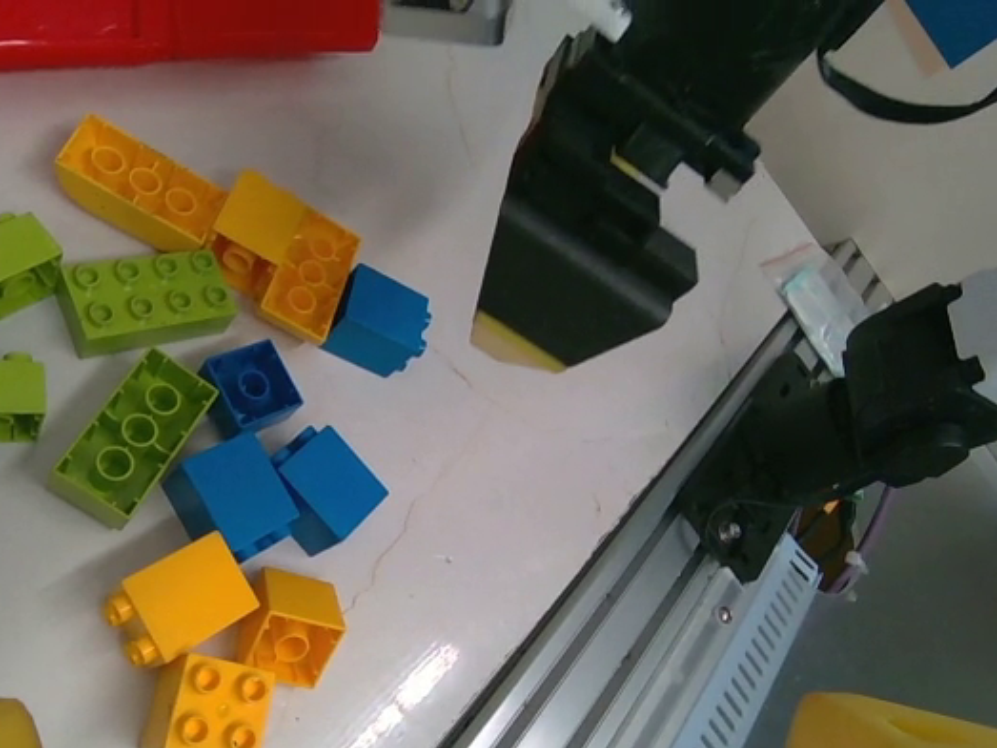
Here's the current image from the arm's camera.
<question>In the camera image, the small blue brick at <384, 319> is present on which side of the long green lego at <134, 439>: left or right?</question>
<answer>Right.</answer>
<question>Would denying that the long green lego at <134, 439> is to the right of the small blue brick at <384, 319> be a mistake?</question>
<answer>No.</answer>
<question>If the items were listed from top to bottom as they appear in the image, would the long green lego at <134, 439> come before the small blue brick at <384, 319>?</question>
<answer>No.</answer>
